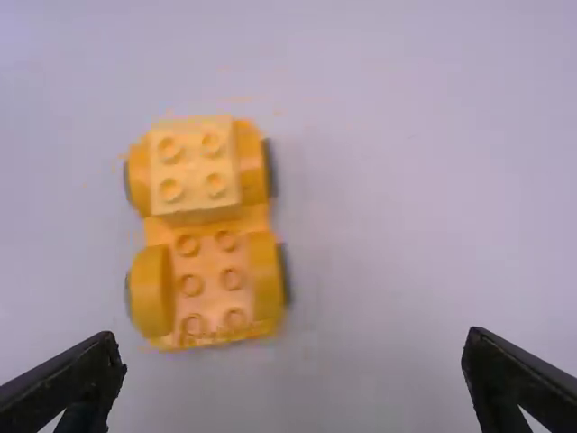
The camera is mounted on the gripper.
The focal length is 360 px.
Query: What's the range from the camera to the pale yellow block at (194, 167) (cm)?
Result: 13.5
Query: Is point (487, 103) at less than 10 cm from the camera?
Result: No.
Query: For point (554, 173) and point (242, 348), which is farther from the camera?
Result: point (554, 173)
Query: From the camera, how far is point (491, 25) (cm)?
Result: 21.0
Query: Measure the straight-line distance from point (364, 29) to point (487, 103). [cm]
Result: 8.1
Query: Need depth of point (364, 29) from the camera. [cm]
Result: 20.5
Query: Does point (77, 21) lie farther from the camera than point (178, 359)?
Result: Yes.
